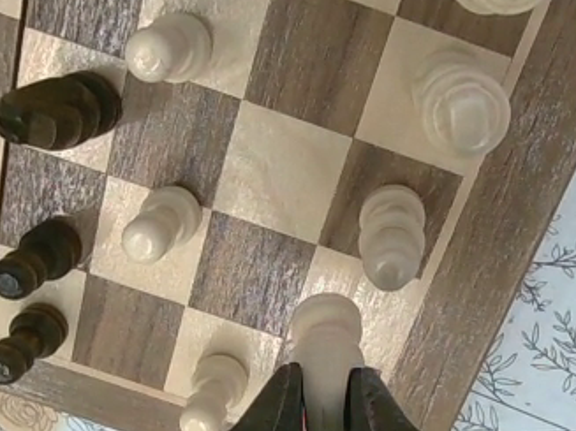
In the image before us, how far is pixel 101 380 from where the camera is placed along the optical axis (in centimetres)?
21.2

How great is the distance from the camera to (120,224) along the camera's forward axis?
0.642ft

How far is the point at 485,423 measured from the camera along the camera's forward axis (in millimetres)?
224

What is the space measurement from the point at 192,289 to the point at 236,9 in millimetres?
76

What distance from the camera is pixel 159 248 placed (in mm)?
167

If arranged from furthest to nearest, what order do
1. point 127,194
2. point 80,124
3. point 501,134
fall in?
1. point 127,194
2. point 80,124
3. point 501,134

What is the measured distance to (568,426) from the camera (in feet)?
0.721

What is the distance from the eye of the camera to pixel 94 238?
0.198 m

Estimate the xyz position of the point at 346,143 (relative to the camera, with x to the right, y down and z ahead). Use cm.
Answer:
(1.5, -1.8, 18.0)

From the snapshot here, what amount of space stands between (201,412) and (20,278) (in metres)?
0.057

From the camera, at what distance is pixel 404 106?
17.5cm

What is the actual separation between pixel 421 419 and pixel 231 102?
10.6cm

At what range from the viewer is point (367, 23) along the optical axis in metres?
0.171

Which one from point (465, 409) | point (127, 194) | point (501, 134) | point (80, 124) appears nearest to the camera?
point (501, 134)

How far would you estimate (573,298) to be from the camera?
20.7cm

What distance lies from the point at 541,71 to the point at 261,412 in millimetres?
109

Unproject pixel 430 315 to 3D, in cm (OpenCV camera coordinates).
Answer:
(4.0, 2.8, 19.0)

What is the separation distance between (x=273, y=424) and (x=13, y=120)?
0.089 m

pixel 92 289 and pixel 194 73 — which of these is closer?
pixel 194 73

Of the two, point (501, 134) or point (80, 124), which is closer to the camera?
point (501, 134)

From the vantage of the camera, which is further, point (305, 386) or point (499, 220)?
point (499, 220)

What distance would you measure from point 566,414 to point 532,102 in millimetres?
110

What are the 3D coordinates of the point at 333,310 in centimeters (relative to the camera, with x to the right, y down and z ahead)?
(1.1, 2.3, 16.2)
